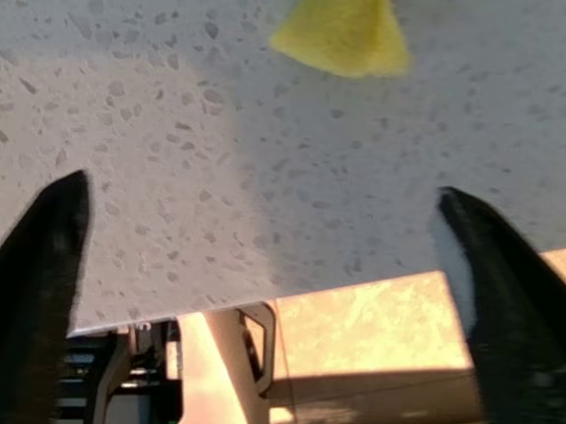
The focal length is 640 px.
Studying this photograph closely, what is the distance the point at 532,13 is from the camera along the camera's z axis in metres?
0.170

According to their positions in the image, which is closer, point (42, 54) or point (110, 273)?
point (42, 54)

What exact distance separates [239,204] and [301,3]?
0.191ft

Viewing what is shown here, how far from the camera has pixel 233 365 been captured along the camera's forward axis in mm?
1063

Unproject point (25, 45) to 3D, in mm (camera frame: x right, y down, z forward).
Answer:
(-67, -43, 156)

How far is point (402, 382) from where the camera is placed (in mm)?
1425

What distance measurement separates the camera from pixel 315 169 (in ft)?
0.587

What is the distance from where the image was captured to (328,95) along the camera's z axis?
17.2 cm

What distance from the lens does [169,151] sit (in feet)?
0.563

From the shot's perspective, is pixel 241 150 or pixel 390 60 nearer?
pixel 390 60

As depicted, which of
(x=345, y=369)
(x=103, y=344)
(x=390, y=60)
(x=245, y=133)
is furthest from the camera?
(x=345, y=369)

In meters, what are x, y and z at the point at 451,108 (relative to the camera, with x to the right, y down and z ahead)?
(0.045, -0.028, 0.177)

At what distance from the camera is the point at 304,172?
179 millimetres

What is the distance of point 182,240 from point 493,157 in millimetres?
91

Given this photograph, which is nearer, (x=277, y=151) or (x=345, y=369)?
(x=277, y=151)

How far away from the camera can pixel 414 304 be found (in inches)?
52.14

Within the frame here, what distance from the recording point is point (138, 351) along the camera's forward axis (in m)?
1.092

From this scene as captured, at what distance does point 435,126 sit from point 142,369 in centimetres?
102.6

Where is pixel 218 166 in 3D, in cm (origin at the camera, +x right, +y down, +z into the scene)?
(-1.9, -1.3, 17.5)

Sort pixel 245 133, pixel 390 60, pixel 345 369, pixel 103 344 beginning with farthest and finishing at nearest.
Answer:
pixel 345 369, pixel 103 344, pixel 245 133, pixel 390 60

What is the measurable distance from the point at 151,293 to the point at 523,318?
121mm

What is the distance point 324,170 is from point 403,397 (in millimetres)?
1354

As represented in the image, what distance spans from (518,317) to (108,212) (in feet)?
0.390
